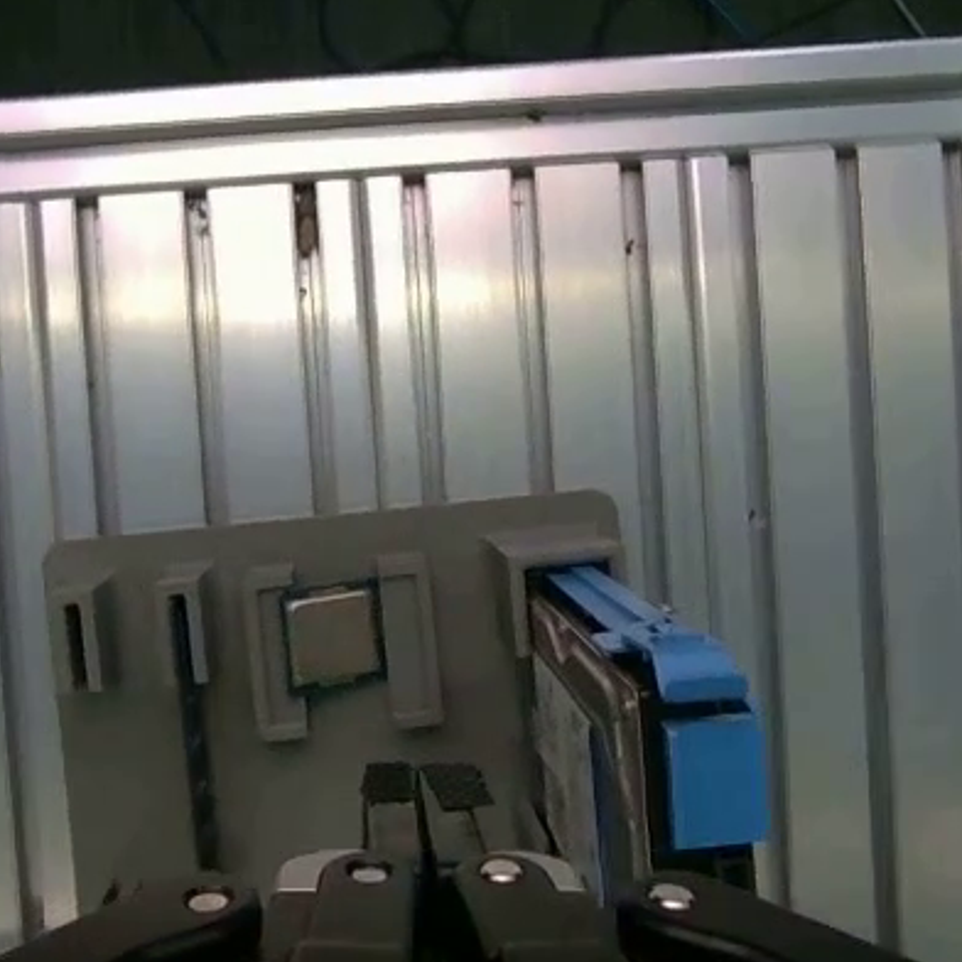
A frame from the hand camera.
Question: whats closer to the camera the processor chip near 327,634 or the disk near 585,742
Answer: It's the disk.

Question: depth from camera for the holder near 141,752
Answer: Roughly 35.0 centimetres.

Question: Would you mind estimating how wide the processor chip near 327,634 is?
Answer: Somewhere near 3.1 centimetres.

